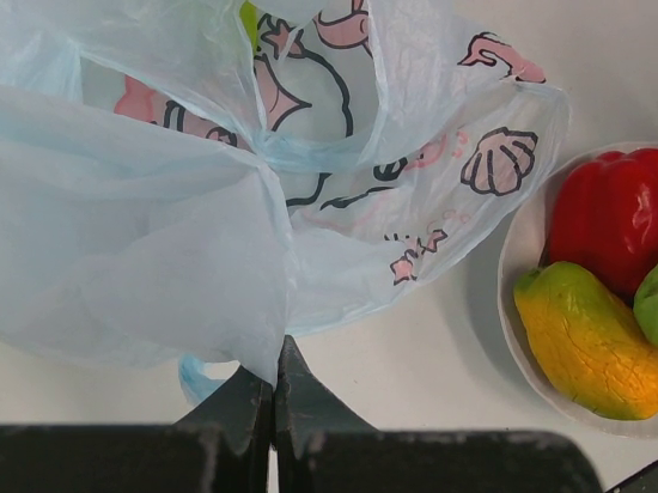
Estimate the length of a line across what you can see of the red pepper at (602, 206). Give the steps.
Real span: about 8.1 cm
Opposite edges: (602, 154), (602, 281)
Span in pixels = 281 - 154 = 127 px
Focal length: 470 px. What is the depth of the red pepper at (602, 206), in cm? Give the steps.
Depth = focal length * real span / span in pixels = 470 * 8.1 / 127 = 30.0 cm
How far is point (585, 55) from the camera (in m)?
0.367
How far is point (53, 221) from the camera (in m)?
0.281
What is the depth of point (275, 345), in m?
0.122
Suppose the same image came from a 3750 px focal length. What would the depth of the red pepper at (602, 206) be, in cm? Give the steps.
Depth = focal length * real span / span in pixels = 3750 * 8.1 / 127 = 239.2 cm
